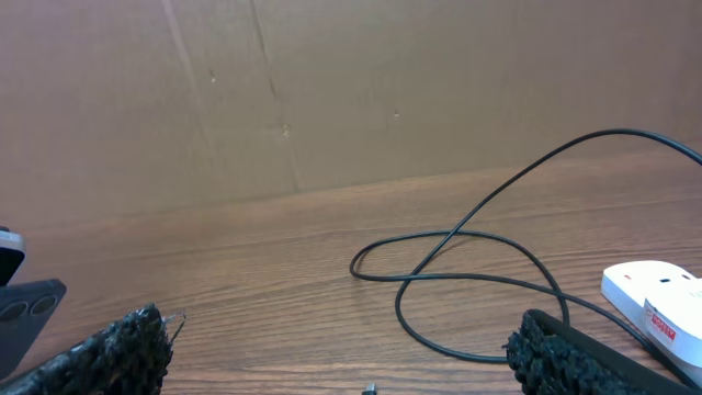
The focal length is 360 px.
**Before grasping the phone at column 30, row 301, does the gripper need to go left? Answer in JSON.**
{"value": true}

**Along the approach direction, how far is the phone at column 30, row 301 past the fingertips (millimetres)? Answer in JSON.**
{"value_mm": 90}

